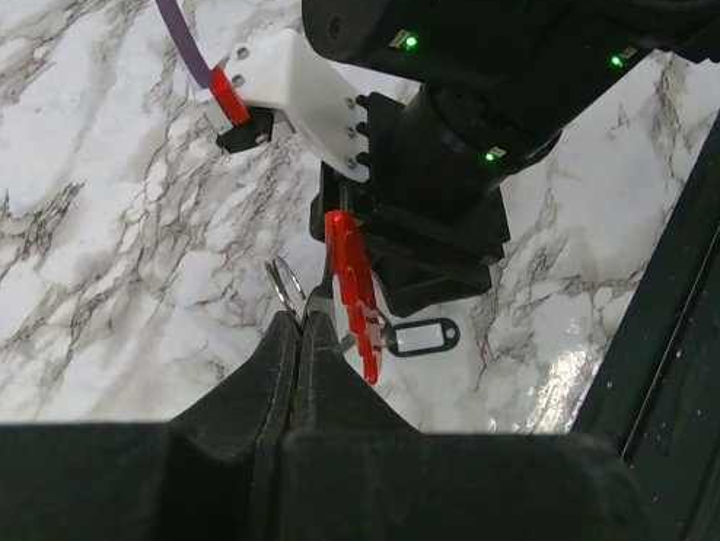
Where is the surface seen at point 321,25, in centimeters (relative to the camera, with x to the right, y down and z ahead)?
(-1.3, -7.9, 18.2)

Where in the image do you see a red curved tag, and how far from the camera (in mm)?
[354,287], 205 mm

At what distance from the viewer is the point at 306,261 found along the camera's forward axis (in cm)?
39.6

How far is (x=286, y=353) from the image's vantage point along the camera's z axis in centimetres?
11.2

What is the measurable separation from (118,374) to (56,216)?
0.13 meters

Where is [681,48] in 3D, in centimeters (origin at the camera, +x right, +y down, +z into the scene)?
(9.9, -6.9, 17.8)

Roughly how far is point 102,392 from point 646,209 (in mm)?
394

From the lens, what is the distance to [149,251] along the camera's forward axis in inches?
15.56

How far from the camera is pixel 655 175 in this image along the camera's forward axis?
0.43 m

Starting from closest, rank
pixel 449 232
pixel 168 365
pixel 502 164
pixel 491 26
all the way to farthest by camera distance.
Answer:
pixel 491 26 → pixel 502 164 → pixel 449 232 → pixel 168 365

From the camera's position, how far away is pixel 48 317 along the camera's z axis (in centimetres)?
37.7

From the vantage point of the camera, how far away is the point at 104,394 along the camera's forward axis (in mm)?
360

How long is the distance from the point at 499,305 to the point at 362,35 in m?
0.26

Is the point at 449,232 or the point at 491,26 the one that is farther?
the point at 449,232

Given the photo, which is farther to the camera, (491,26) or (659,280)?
(659,280)

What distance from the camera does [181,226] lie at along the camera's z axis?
1.319ft

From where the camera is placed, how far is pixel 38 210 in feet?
1.32

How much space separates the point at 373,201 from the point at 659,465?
255 millimetres
